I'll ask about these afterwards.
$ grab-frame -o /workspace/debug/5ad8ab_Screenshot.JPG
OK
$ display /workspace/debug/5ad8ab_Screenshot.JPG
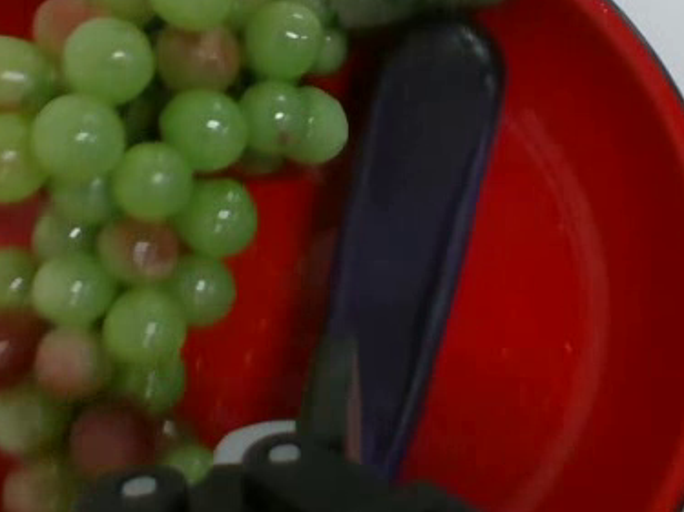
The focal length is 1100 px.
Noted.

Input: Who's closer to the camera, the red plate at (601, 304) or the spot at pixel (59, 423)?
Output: The spot at pixel (59, 423), I think.
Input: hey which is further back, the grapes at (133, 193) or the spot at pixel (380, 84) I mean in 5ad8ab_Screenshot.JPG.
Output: the spot at pixel (380, 84)
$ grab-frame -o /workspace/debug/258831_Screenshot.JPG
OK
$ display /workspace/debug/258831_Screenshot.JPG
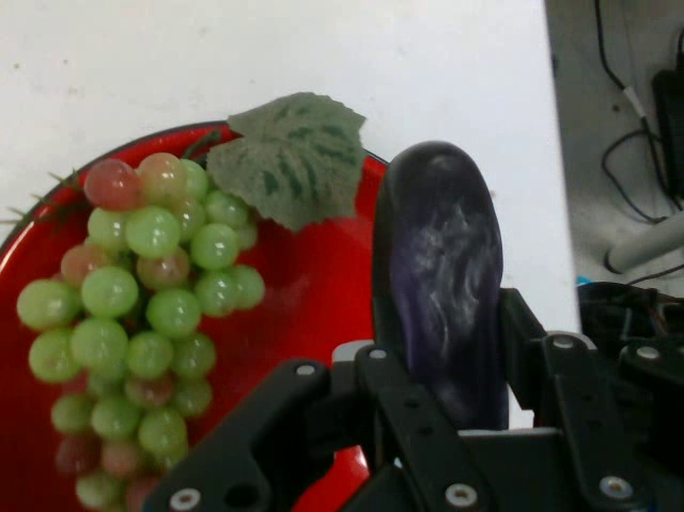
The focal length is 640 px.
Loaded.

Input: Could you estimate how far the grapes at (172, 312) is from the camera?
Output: That's 10.1 inches.
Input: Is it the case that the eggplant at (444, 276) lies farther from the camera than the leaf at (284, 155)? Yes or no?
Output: no
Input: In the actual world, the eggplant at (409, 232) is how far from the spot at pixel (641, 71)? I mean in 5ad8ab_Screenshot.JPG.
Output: roughly 3.3 inches
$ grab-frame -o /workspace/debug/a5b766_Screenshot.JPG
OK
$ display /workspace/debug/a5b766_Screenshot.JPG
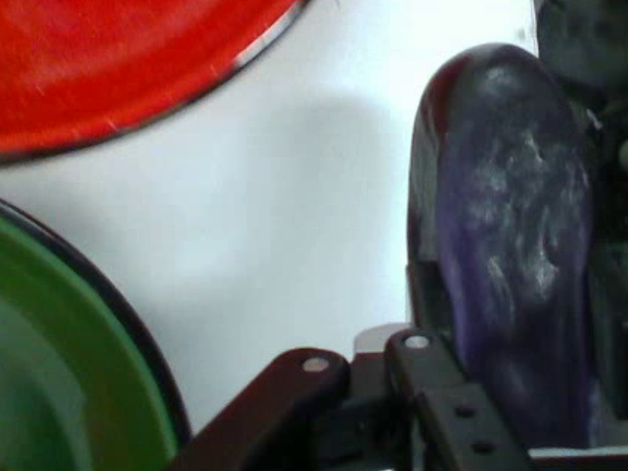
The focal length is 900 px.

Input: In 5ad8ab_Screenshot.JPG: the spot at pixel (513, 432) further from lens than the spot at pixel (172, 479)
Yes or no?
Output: yes
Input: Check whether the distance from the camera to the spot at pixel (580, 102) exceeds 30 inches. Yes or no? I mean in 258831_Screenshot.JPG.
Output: yes
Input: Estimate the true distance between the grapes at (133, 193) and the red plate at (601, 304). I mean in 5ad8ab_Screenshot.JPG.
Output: Looks like 5.6 inches.
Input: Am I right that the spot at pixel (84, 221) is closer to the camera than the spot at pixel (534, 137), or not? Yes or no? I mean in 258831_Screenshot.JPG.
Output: yes
